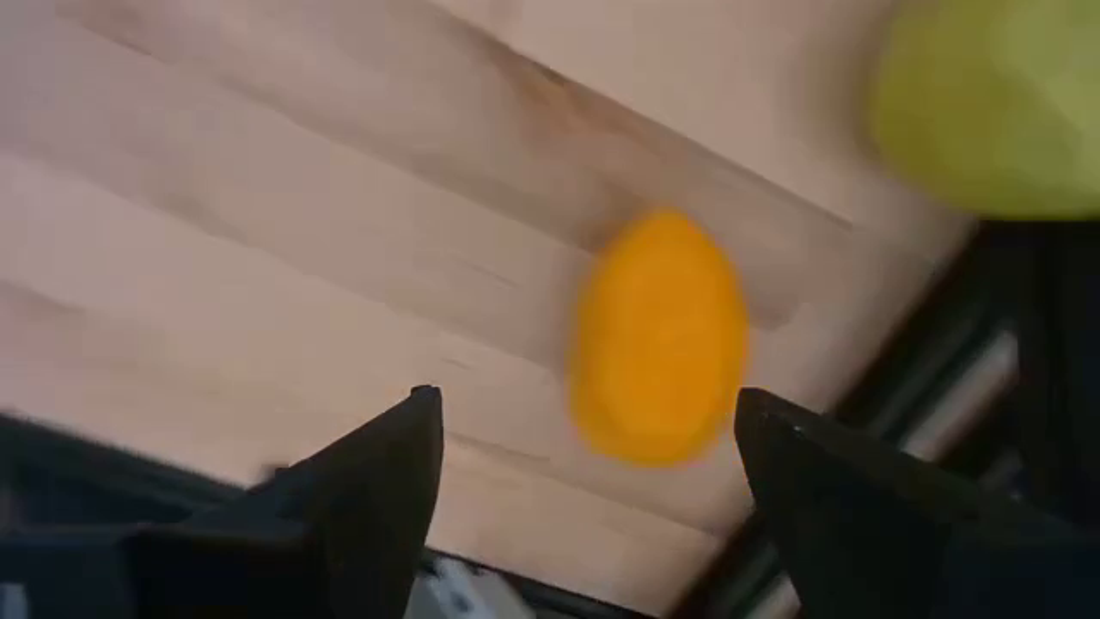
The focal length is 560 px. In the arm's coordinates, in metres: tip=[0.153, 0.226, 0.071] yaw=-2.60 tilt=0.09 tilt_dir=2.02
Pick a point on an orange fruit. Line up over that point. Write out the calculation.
Orange fruit: at (659, 336)
Where the gripper would land: (584, 284)
Error right in the image: about 0.020 m
Error up in the image: about -0.010 m
Image right, in the arm's axes = (cos(yaw), sin(yaw)) = (cos(-2.60), sin(-2.60)) = (-0.857, -0.516)
Image up, in the arm's axes = (-sin(yaw), cos(yaw)) = (0.516, -0.857)
Move = error right * image right + error up * image up = 0.020 * (-0.857, -0.516) + (-0.010) * (0.516, -0.857) = (-0.022, -0.002) m
Goal = tip + move = (0.153, 0.226) + (-0.022, -0.002) = (0.131, 0.224) m
Length of the move = sqrt((-0.022)^2 + (-0.002)^2) = 0.022 m
Lined up to begin with (within 0.02 m)? 0.022 >= 0.02, so no
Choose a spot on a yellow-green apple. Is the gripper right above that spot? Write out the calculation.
Yellow-green apple: at (987, 100)
Where the gripper would land: (584, 284)
Error right in the image: about 0.080 m
Error up in the image: about 0.054 m
Image right, in the arm's axes = (cos(yaw), sin(yaw)) = (cos(-2.60), sin(-2.60)) = (-0.857, -0.516)
Image up, in the arm's axes = (-sin(yaw), cos(yaw)) = (0.516, -0.857)
Move = error right * image right + error up * image up = 0.080 * (-0.857, -0.516) + 0.054 * (0.516, -0.857) = (-0.041, -0.088) m
Goal = tip + move = (0.153, 0.226) + (-0.041, -0.088) = (0.112, 0.138) m
Length of the move = sqrt((-0.041)^2 + (-0.088)^2) = 0.097 m
Lined up (within 0.02 m)? 0.097 >= 0.02, so no
